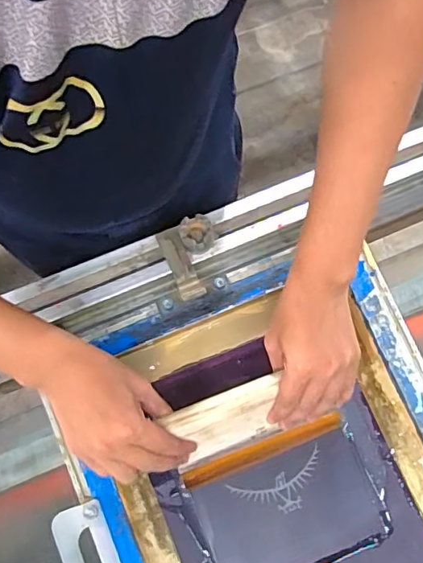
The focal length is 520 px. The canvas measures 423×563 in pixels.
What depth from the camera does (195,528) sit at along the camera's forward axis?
52.5 centimetres

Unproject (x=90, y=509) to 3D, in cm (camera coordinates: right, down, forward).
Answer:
(-12.3, 23.3, 51.0)

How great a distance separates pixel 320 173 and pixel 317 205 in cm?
2.5

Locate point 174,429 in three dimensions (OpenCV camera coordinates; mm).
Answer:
(-33, 137, 464)

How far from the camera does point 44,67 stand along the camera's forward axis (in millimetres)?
285

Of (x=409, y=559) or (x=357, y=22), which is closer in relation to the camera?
(x=357, y=22)

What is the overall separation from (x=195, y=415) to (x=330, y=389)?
0.126 metres

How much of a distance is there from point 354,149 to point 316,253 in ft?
0.284

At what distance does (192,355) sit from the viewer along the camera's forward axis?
593mm

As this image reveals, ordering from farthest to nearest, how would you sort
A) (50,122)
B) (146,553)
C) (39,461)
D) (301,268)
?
(39,461), (146,553), (301,268), (50,122)

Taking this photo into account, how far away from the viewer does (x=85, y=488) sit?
522 millimetres

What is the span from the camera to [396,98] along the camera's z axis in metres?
0.403

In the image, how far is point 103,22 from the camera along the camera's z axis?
0.282 meters

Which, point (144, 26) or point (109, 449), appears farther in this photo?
point (109, 449)

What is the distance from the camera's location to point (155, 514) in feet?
1.744

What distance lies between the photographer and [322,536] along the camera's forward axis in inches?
20.32

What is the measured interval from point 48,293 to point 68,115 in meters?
0.312

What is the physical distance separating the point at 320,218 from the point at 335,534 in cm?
33.3

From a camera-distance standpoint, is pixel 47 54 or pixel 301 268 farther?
pixel 301 268

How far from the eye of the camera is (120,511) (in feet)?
1.701

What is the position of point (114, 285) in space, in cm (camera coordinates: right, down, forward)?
(-10.7, 0.9, 59.8)

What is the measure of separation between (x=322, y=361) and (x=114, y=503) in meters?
0.267

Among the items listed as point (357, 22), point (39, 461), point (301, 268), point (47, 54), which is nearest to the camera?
point (47, 54)
